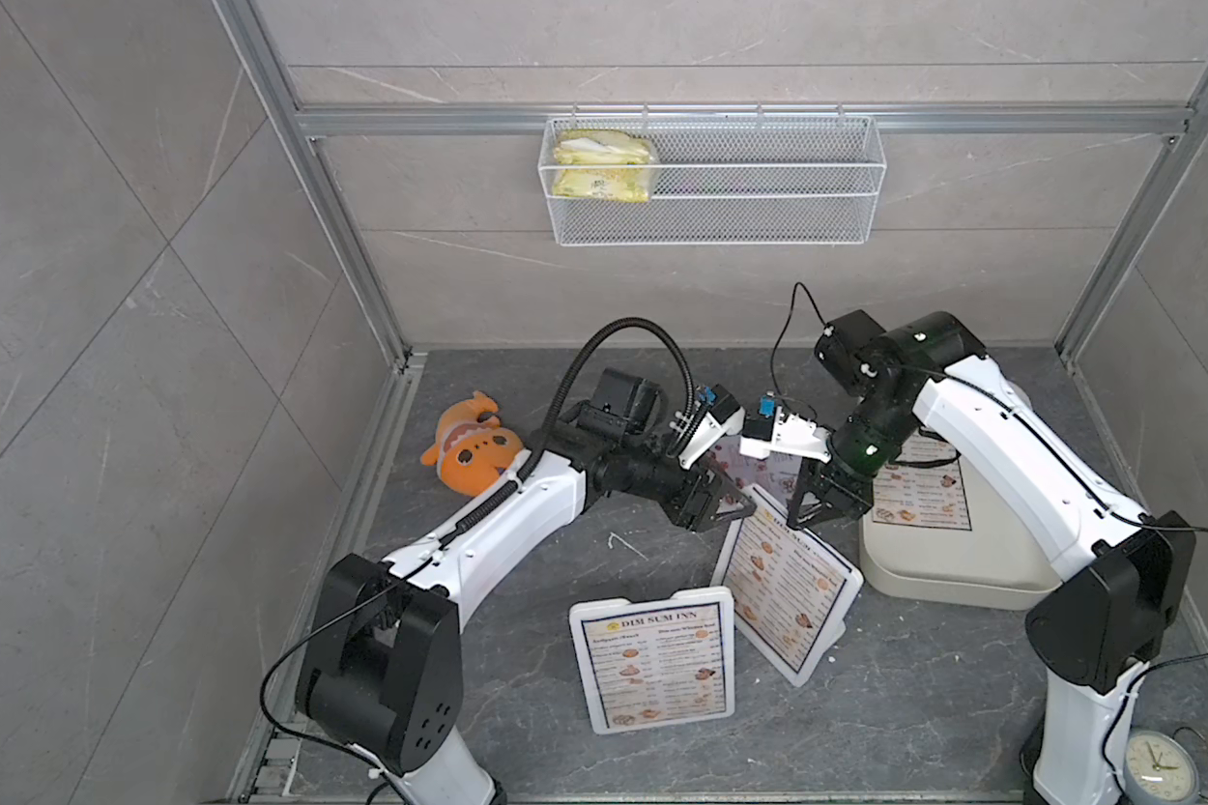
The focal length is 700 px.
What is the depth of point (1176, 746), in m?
0.776
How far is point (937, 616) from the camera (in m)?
0.927
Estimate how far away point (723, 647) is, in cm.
76.5
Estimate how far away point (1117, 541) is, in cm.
49.1
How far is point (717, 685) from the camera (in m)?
0.804
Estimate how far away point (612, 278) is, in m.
1.166
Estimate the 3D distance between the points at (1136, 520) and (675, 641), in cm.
45.0
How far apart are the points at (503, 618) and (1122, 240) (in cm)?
106.3
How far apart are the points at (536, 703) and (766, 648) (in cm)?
28.9
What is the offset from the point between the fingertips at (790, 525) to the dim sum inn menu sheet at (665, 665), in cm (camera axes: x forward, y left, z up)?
0.3, 13.6, -15.3
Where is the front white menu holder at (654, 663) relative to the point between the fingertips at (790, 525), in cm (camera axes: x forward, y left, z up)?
0.0, 14.8, -15.0
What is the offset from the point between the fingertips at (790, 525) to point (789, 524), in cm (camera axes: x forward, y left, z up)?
-0.9, 0.3, 0.3
